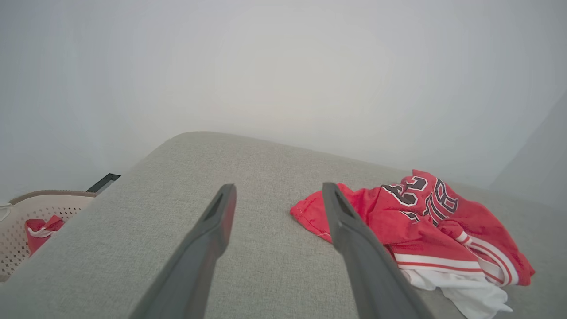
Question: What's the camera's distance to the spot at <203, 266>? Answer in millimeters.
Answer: 67

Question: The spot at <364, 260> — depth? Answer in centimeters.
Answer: 6.5

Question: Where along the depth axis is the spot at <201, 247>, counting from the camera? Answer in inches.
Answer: 2.8

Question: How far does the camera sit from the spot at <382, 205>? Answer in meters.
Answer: 0.297

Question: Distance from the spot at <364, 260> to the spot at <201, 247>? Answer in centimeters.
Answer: 5.1

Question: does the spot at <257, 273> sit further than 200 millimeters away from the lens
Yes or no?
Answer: yes

